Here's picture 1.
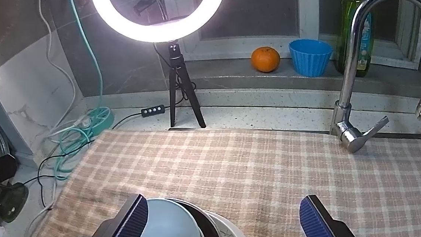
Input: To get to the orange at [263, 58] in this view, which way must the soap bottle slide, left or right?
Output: Left.
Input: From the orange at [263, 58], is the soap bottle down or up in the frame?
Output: Up.
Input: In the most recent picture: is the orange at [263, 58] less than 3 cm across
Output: No.
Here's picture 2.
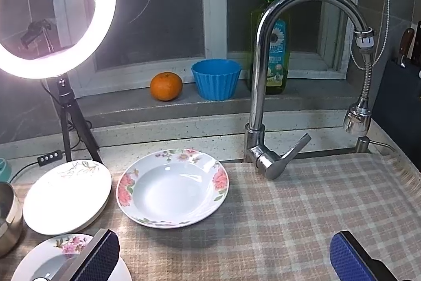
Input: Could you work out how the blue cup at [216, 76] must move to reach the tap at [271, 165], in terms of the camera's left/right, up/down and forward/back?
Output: Right 9.2 cm, down 18.0 cm, back 9.6 cm.
